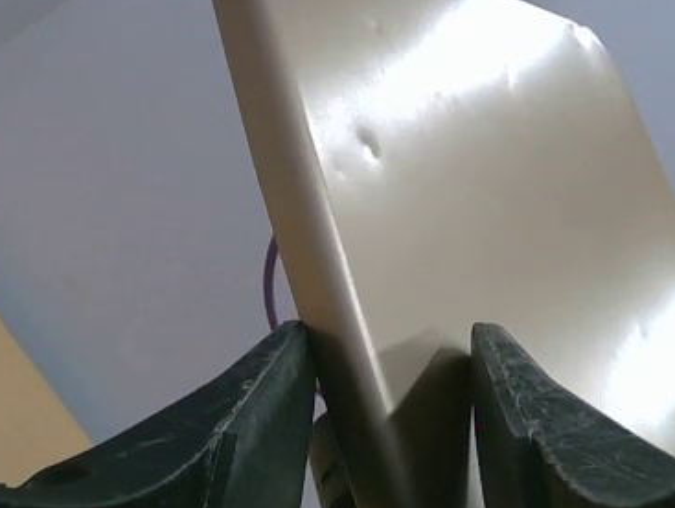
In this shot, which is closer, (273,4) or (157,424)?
(157,424)

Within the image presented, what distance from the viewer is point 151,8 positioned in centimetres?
83.2

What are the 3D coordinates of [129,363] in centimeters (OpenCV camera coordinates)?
(-24.0, 12.8, 87.3)

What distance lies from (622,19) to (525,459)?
843 mm

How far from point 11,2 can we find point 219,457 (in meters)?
0.818

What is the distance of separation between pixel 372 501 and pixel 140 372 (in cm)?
78.2

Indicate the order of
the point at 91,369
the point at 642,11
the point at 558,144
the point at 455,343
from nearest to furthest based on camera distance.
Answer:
the point at 455,343
the point at 558,144
the point at 642,11
the point at 91,369

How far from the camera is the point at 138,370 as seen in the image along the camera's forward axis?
873 millimetres

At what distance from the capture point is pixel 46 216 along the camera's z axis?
2.832ft

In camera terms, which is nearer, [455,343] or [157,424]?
[157,424]

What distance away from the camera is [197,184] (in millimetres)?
851

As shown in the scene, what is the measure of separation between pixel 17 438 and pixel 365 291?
2.316 ft

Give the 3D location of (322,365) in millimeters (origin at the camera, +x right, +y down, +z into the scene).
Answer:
(-3, 21, 140)

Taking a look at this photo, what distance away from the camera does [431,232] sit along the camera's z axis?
6.19 inches

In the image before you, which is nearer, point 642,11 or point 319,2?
point 319,2

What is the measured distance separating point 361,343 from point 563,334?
0.065 meters

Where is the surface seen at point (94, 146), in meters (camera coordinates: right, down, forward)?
(-0.273, -0.123, 0.853)

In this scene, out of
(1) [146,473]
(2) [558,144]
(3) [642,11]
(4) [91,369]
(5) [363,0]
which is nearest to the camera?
(1) [146,473]

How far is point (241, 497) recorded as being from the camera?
92mm

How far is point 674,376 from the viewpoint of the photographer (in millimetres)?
198

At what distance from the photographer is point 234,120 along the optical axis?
2.760 feet

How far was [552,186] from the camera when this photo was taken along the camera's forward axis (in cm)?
19.6

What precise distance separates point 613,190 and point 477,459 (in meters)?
0.114
